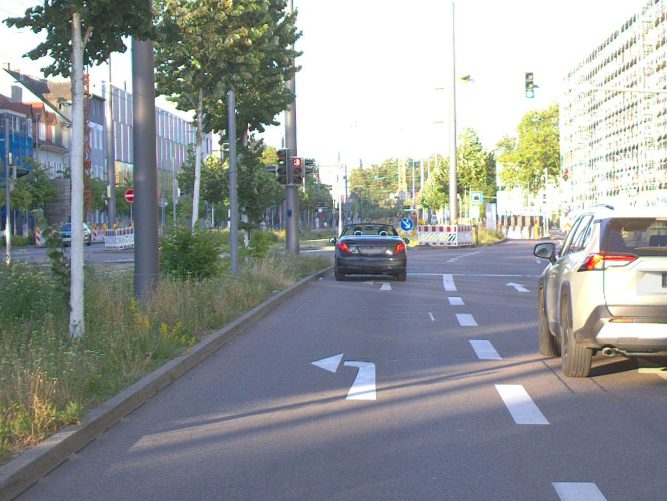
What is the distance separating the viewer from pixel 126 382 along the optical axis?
14.4m

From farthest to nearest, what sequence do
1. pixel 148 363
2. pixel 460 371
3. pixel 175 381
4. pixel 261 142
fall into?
pixel 261 142 > pixel 460 371 > pixel 148 363 > pixel 175 381

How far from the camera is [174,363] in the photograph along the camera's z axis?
54.7 feet

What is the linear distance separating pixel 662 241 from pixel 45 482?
7.35 m

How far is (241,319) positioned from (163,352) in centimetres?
591

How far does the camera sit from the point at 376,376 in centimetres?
1698

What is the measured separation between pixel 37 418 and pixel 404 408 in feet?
12.4

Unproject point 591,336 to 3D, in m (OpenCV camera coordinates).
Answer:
(2.36, 0.78, 16.01)

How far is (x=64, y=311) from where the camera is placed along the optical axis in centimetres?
1911

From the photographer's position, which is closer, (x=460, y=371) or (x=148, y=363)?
(x=148, y=363)

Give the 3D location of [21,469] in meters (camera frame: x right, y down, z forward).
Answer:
(-1.77, 1.24, 10.06)

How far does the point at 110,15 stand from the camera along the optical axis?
61.0 feet

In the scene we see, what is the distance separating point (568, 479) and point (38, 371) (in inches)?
193

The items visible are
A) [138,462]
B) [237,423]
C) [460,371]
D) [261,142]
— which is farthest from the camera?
[261,142]

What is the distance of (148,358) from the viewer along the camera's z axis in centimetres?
1643

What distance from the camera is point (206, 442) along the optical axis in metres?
12.1

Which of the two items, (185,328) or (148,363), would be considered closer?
(148,363)

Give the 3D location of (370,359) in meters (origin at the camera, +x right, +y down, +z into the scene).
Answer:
(0.41, 1.17, 19.09)

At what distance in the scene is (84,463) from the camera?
1086 cm

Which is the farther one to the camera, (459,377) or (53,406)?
(459,377)

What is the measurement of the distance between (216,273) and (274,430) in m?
15.7

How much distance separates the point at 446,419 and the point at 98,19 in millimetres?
6839

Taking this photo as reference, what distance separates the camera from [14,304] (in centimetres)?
1869
